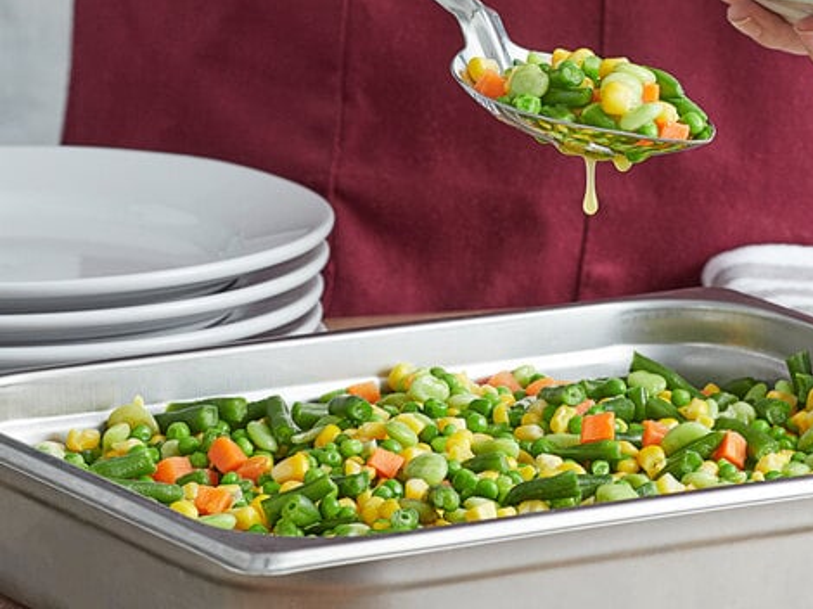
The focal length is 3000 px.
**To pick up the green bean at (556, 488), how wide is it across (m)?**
Something like 0.008 metres.

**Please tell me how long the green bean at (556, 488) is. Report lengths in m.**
around 0.039 metres

